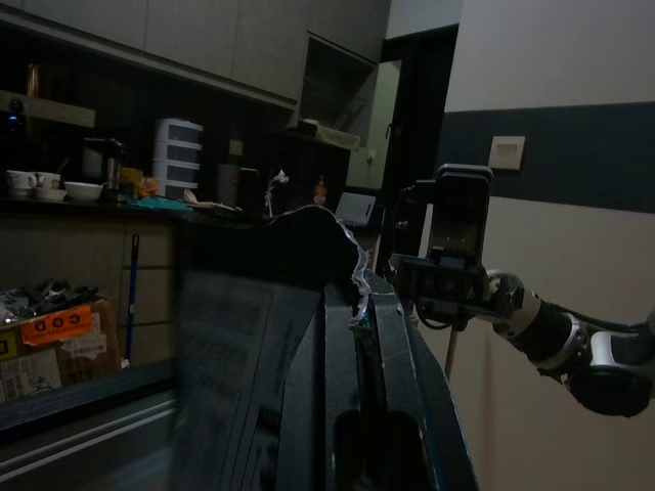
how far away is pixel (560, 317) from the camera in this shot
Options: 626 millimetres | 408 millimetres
408 millimetres
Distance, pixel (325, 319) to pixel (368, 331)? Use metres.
0.009 metres
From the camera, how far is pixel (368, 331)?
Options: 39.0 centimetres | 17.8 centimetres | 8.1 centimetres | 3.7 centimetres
8.1 centimetres
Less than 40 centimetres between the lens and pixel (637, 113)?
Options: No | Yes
No
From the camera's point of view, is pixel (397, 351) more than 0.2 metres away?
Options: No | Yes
No
